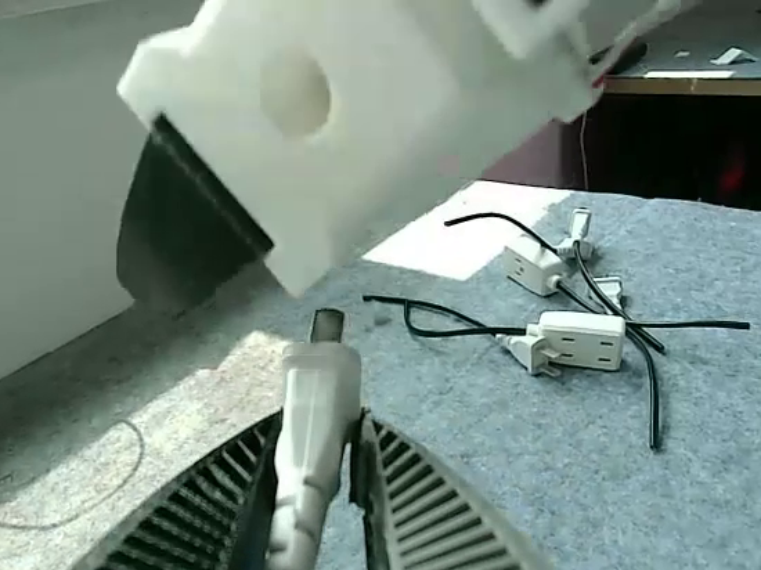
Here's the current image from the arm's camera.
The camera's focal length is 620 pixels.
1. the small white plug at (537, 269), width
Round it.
About 0.04 m.
